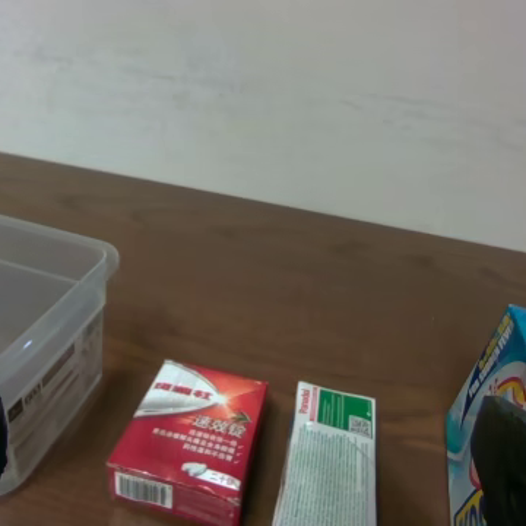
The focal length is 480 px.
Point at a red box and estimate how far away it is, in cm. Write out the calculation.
Pixel: (181, 453)
Endpoints: (127, 428), (252, 456)
Size in pixels = sqrt((252 - 127)**2 + (456 - 428)**2) = 128 px
Physical size ~ 7.0 cm
Depth = focal length * physical size / size in pixels = 480 * 7.0 / 128 = 26.2 cm
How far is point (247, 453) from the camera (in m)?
0.252
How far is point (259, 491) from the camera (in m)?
0.270
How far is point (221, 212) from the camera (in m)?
0.584
